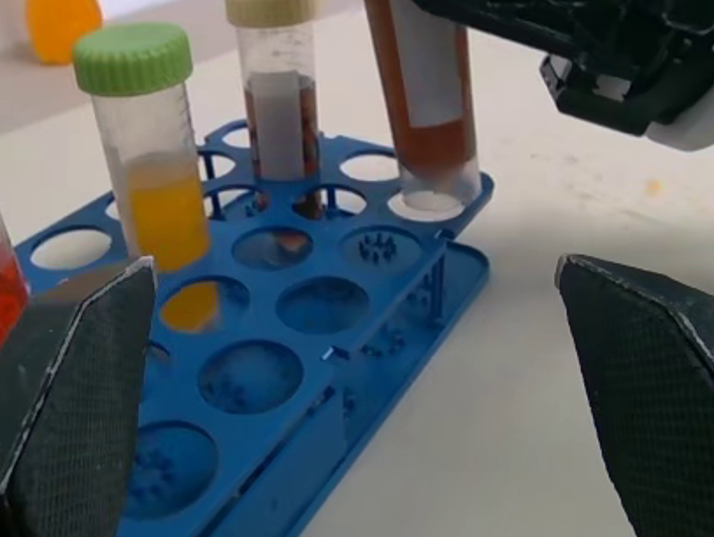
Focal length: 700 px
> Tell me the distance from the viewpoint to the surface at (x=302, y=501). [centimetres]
I'd estimate 19.6 centimetres.
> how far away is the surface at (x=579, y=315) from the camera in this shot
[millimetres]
Depth: 103 millimetres.
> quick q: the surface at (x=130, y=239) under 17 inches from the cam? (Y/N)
Y
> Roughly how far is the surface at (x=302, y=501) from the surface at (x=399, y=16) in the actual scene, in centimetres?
Straight line: 14.0 centimetres.
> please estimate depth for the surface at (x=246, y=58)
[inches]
I'd estimate 9.9 inches.
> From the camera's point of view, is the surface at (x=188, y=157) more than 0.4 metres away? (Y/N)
N
